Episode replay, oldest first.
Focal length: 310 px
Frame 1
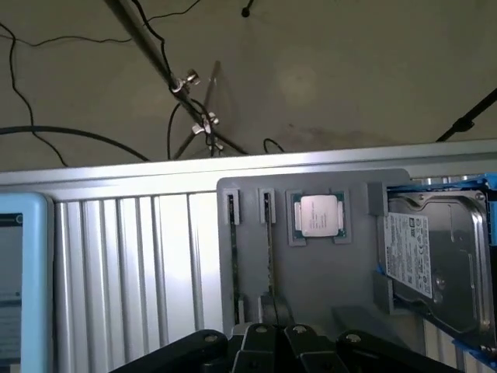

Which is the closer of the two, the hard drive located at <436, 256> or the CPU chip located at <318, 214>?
Closer: the hard drive
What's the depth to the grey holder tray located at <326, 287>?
0.323 m, roughly.
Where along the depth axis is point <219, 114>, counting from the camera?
Close to 1.186 m.
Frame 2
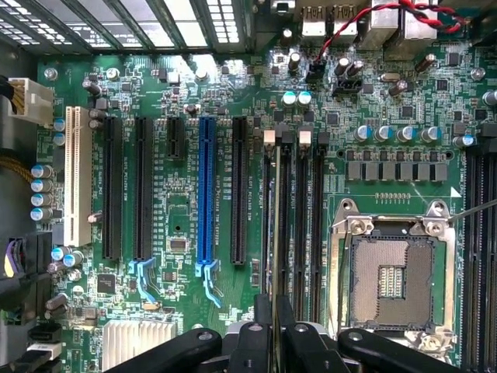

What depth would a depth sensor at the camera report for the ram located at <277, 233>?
The ram located at <277, 233> sits about 0.189 m away.
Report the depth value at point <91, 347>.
About 0.201 m from the camera.
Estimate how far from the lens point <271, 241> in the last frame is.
I'd say 0.193 m.
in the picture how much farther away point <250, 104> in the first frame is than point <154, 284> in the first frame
It's 0.860 m deeper.
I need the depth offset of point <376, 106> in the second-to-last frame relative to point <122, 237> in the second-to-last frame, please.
Point <376, 106> in the second-to-last frame sits 0.855 m further back.
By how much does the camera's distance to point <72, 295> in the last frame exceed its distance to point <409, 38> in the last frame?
About 0.040 m further away.
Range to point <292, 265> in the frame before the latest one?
Roughly 0.323 m from the viewpoint.
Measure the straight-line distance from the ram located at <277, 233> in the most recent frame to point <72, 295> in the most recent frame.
Roughly 0.142 m.
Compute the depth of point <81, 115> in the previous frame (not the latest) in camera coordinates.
Around 1.190 m.
